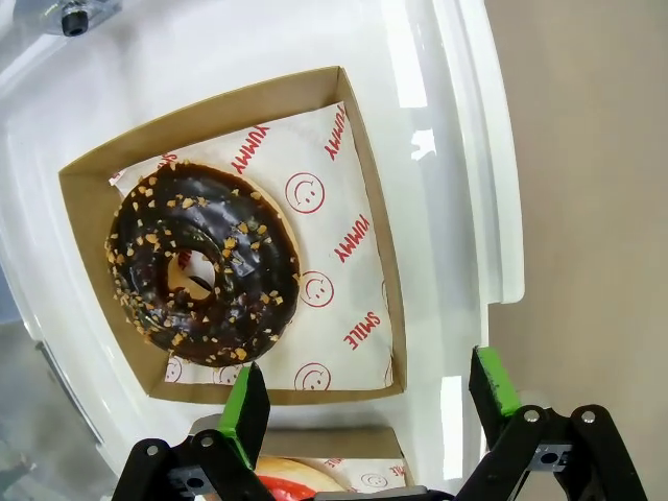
Find the depth of the spot at [318, 100]. Report lengths in mm. Answer in JSON. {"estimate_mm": 143}
Find the depth of the square brown cardboard tray near [82, 198]. Report lengths in mm. Answer in JSON. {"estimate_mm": 153}
Find the depth of the spot at [111, 253]. Report lengths in mm. Answer in JSON. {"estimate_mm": 151}
